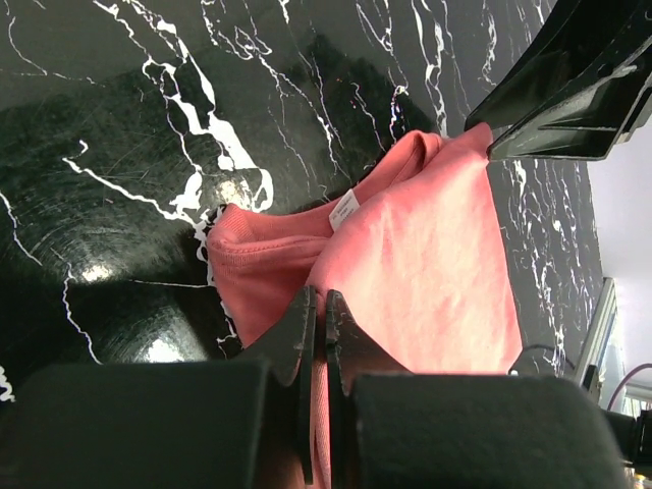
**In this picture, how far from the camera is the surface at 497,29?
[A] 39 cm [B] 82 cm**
[A] 39 cm

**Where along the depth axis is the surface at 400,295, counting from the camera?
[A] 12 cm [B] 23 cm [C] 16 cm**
[B] 23 cm

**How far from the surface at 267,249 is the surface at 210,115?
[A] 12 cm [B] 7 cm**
[B] 7 cm

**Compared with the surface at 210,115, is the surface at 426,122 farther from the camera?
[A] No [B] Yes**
[B] Yes

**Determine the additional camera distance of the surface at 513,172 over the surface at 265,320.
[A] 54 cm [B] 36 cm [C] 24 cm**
[C] 24 cm

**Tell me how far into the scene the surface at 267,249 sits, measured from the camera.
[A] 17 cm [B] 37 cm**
[A] 17 cm

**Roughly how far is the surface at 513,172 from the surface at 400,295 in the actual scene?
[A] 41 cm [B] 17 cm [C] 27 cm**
[C] 27 cm

